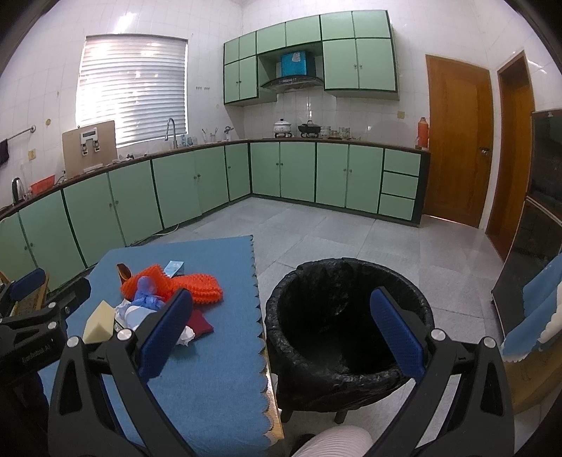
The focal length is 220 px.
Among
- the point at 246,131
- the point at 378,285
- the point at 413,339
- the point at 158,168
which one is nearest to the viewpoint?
the point at 413,339

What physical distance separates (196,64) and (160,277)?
2882 millimetres

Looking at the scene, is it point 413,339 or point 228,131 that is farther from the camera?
point 228,131

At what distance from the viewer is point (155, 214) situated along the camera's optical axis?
5.600 ft

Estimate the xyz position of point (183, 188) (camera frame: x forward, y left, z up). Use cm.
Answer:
(190.4, 95.5, 40.5)

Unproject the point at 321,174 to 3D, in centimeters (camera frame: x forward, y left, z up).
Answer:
(220.9, -41.3, 58.8)

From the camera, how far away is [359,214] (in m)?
2.147

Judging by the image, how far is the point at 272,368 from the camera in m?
0.317

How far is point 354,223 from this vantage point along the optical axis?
6.453ft

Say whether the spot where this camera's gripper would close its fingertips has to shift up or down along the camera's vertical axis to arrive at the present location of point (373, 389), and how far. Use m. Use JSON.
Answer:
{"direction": "down", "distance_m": 0.193}

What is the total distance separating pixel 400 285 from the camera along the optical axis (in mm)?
427

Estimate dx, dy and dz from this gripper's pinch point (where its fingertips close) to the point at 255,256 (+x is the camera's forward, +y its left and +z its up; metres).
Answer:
(1.390, 0.189, -0.145)

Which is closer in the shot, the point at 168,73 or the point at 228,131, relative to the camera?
the point at 168,73

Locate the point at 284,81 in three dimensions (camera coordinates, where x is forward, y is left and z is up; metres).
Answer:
(2.046, -0.024, 1.703)

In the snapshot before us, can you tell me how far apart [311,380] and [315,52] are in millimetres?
2896

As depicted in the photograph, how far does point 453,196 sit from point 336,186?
1436mm

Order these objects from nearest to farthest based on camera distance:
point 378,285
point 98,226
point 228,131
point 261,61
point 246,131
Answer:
point 378,285 < point 98,226 < point 261,61 < point 228,131 < point 246,131

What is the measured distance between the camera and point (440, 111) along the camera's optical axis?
1604mm

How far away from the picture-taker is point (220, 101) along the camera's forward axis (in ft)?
8.253

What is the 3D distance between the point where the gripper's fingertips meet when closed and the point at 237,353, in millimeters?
255

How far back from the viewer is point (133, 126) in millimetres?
1652

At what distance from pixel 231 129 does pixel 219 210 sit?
126.7 cm

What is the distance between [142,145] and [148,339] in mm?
2441

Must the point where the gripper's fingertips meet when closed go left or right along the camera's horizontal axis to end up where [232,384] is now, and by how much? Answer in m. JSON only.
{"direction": "left", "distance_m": 0.075}

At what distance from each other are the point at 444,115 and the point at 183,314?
8.839 feet

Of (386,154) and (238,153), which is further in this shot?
(238,153)

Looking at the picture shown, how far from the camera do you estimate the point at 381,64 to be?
1452mm
